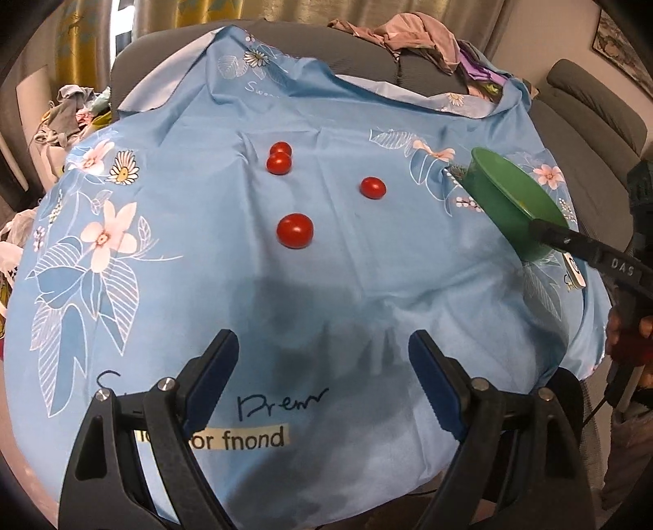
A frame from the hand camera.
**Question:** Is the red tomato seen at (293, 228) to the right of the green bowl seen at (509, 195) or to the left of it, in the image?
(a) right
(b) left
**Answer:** b

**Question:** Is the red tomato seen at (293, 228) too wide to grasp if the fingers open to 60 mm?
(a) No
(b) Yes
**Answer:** a

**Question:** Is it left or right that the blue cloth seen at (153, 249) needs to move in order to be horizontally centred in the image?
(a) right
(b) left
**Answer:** a

